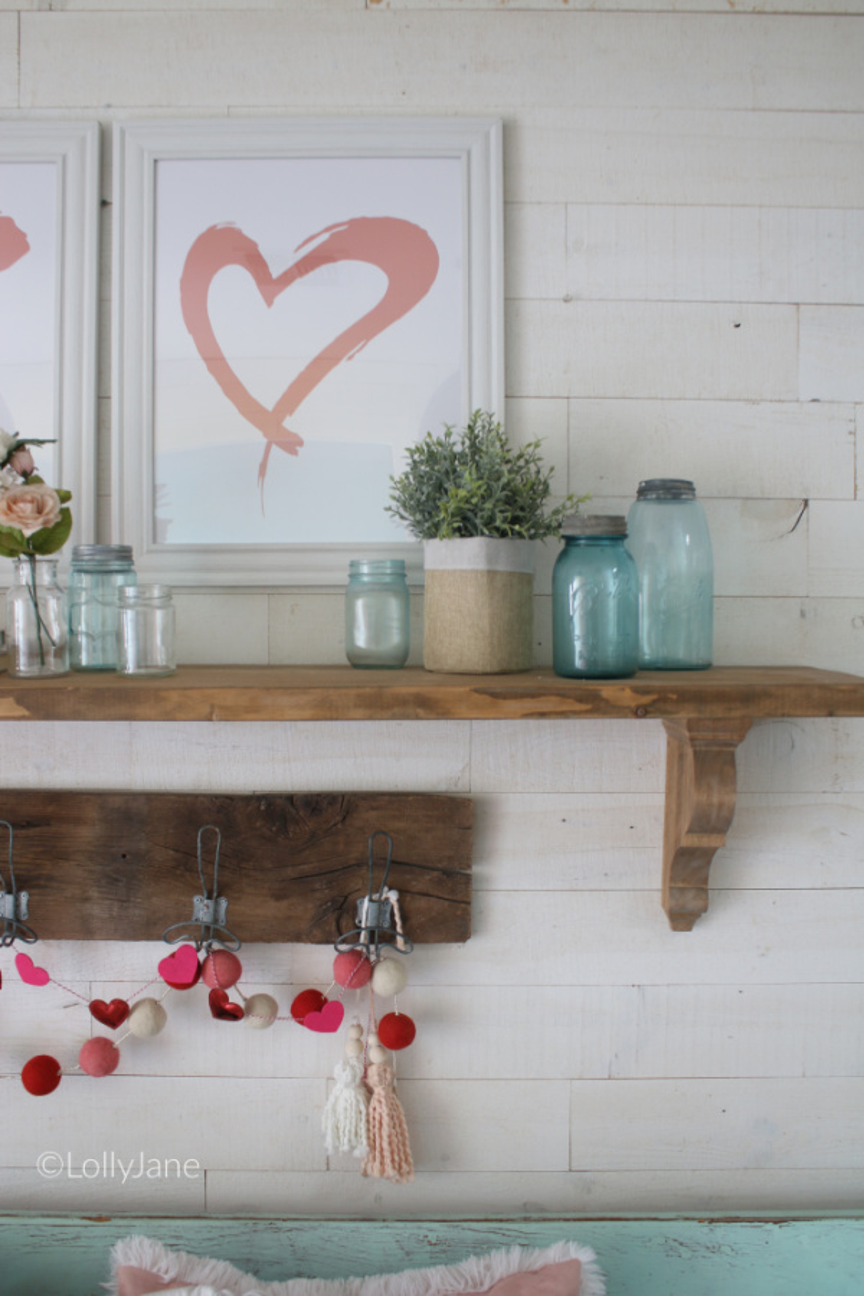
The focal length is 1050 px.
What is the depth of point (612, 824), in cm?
139.5
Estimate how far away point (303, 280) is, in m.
1.36
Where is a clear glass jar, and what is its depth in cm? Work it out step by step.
Pixel: (673, 576)
Edges: (664, 477), (680, 670)
Apparent size = √((680 − 664)² + (670 − 477)²) = 194 px
True size ≈ 24.0 cm
Depth = focal length × true size ÷ apparent size = 1050 × 24.0 ÷ 194 = 129.9 cm
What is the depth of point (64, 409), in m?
1.37
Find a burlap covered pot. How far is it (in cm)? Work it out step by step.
Pixel: (478, 605)
Edges: (475, 674), (481, 536)
Apparent size = √((481 − 475)² + (674 − 536)²) = 138 px
True size ≈ 15.9 cm
Depth = focal length × true size ÷ apparent size = 1050 × 15.9 ÷ 138 = 121.0 cm
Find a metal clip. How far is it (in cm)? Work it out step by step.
Pixel: (376, 913)
Edges: (372, 958), (385, 833)
Apparent size = √((385 − 372)² + (958 − 833)²) = 126 px
True size ≈ 16.1 cm
Depth = focal length × true size ÷ apparent size = 1050 × 16.1 ÷ 126 = 134.2 cm
